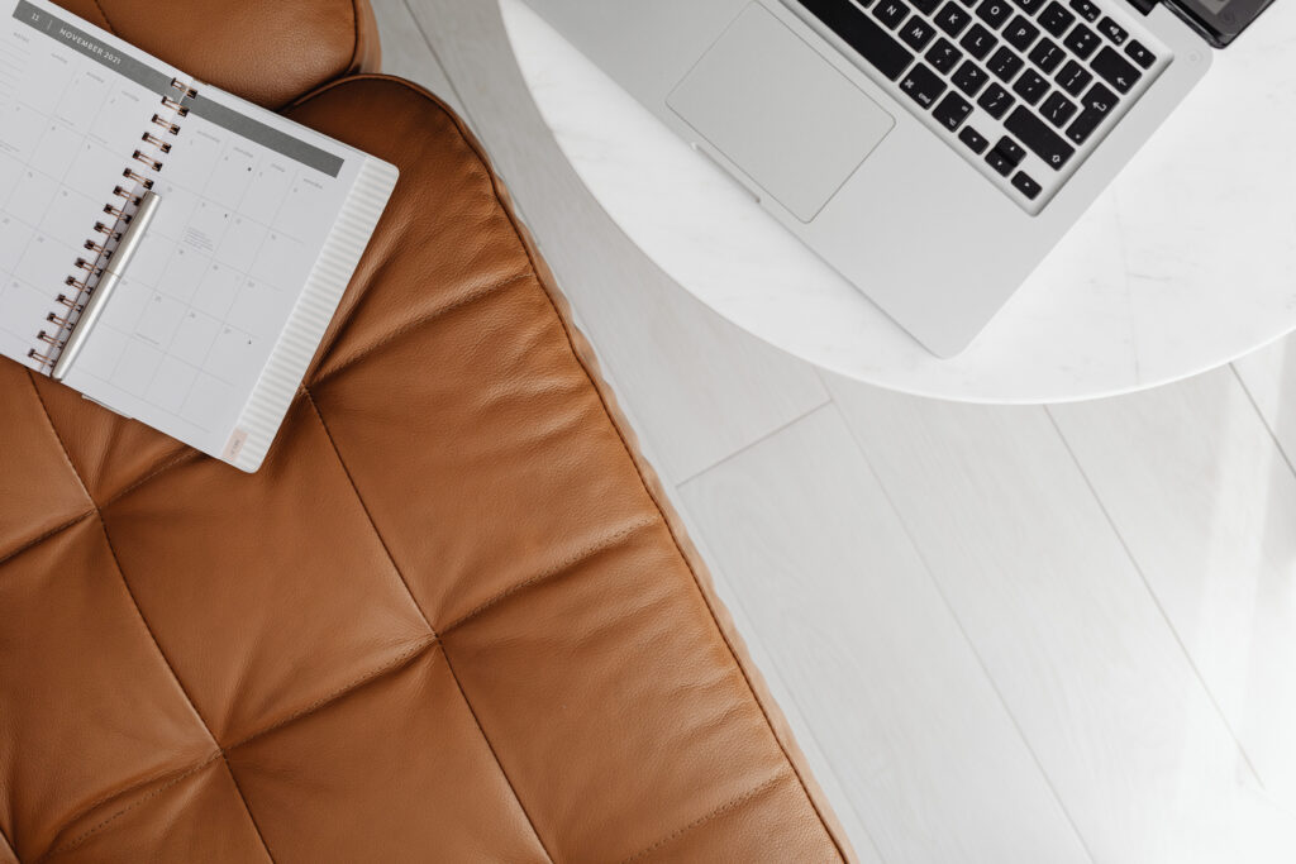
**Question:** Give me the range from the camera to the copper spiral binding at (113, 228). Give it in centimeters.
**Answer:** Around 89.6 cm.

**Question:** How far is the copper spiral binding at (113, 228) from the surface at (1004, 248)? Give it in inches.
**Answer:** About 21.6 in.

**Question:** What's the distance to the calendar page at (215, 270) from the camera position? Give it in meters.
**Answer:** Maybe 0.897 m.

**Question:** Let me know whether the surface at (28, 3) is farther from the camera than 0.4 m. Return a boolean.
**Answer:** True

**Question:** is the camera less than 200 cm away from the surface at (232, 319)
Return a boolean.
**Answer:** True

